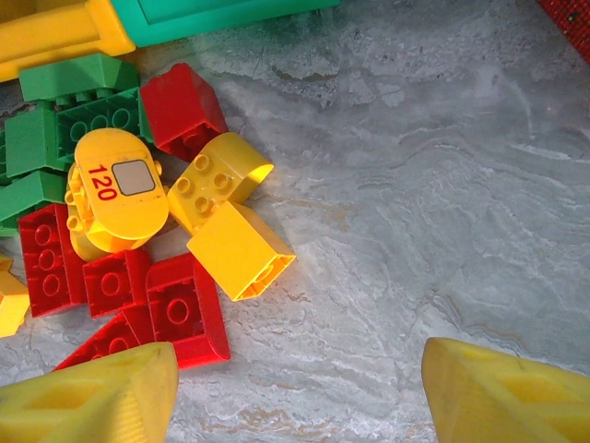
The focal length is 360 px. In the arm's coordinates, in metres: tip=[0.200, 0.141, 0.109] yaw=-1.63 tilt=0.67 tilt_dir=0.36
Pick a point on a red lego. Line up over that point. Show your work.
Red lego: at (52, 262)
Where the gripper would land: (357, 319)
Error right in the image ≈ -0.182 m
Error up in the image ≈ 0.034 m
Image right, in the arm's axes = (cos(yaw), sin(yaw)) = (cos(-1.63), sin(-1.63)) = (-0.059, -0.998)
Image up, in the arm's axes = (-sin(yaw), cos(yaw)) = (0.998, -0.059)
Move = error right × image right + error up × image up = -0.182 × (-0.059, -0.998) + 0.034 × (0.998, -0.059) = (0.045, 0.180) m
Target = tip + move = (0.200, 0.141) + (0.045, 0.180) = (0.245, 0.321) m
Length of the move = √(0.045² + 0.180²) = 0.186 m
Lined up to begin with (within 0.02 m)? 0.186 ≥ 0.02, so no
